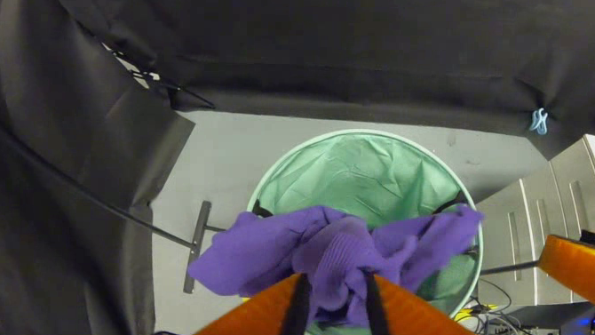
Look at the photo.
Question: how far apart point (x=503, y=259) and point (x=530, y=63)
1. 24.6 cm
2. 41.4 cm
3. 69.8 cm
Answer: 3

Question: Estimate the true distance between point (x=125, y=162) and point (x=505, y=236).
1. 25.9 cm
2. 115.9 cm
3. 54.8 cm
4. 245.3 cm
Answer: 2

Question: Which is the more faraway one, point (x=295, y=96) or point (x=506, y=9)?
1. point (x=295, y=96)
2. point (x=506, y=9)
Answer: 1

